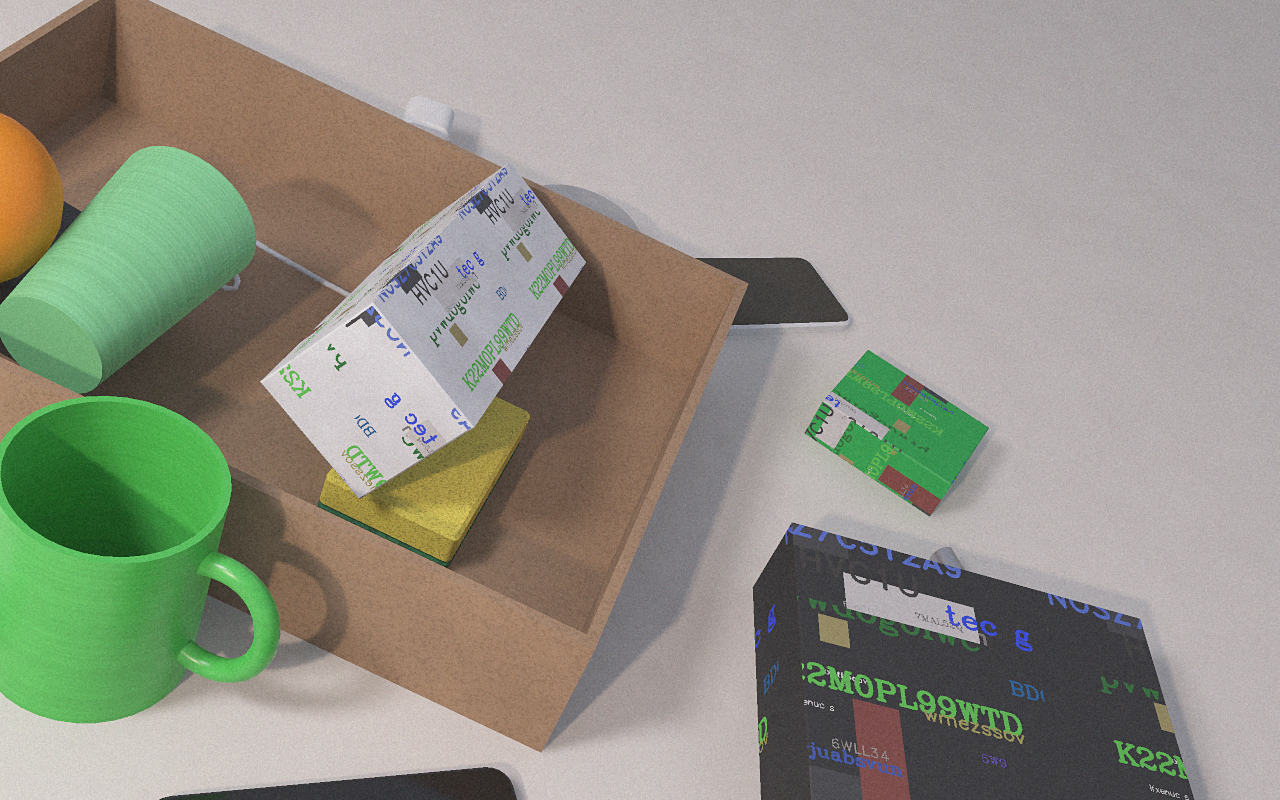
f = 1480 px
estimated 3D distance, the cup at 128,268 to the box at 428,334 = 5 inches
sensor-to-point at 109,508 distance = 24 inches
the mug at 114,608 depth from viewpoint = 21 inches
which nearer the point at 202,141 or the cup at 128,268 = The cup at 128,268
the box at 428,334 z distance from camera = 25 inches
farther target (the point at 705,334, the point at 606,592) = The point at 705,334
